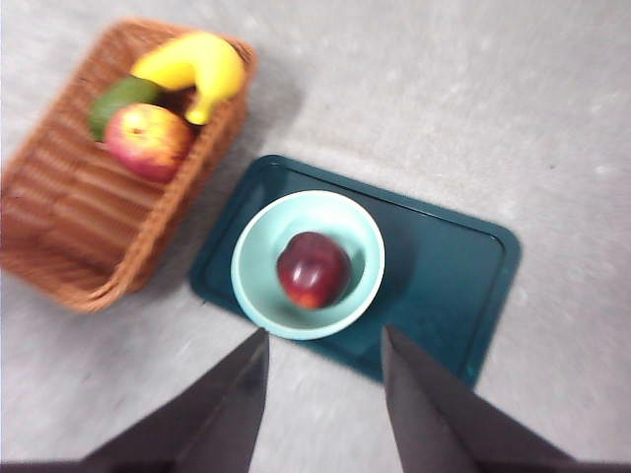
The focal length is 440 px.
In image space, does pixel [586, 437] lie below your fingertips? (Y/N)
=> Y.
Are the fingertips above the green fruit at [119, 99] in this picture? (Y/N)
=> N.
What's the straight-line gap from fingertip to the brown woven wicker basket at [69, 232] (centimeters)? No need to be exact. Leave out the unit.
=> 43
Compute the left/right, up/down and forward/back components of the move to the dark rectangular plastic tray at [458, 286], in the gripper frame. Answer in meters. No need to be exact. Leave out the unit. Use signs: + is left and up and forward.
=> (-0.11, -0.10, 0.23)
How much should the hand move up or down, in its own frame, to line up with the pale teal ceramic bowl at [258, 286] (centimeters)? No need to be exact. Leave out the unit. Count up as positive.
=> -10
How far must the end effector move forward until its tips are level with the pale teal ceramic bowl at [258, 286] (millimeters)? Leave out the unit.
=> 222
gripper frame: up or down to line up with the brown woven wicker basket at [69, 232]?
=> down
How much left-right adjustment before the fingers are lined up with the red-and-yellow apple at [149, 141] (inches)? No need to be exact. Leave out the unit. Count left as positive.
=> 6
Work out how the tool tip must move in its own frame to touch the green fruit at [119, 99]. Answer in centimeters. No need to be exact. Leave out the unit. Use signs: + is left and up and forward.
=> (20, 4, 35)
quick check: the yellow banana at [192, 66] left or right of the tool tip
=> left
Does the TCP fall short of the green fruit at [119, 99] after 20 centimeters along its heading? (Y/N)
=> Y.
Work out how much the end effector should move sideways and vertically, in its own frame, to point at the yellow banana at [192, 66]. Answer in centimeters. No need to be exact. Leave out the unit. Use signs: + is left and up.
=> (12, 7)
